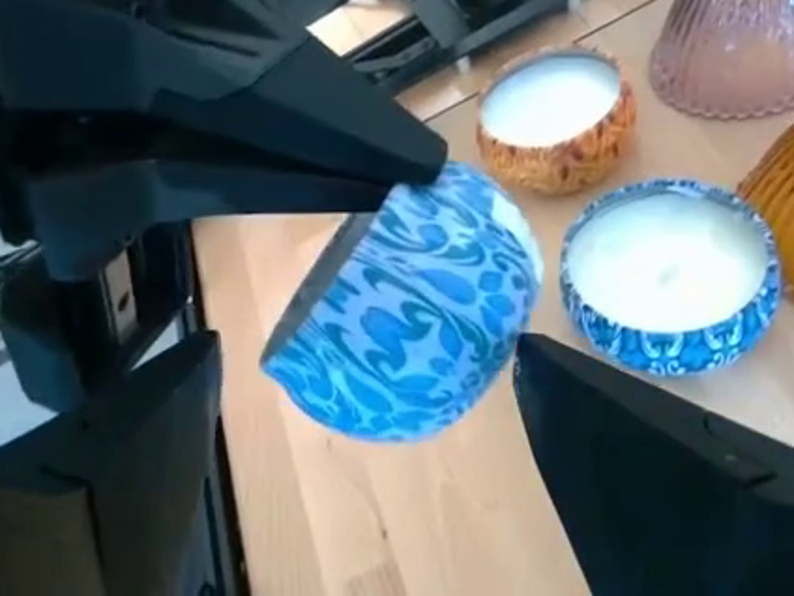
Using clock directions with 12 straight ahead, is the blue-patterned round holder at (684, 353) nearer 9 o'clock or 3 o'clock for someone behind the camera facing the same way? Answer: 3 o'clock.
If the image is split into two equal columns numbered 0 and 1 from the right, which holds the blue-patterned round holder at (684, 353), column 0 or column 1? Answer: Column 0.
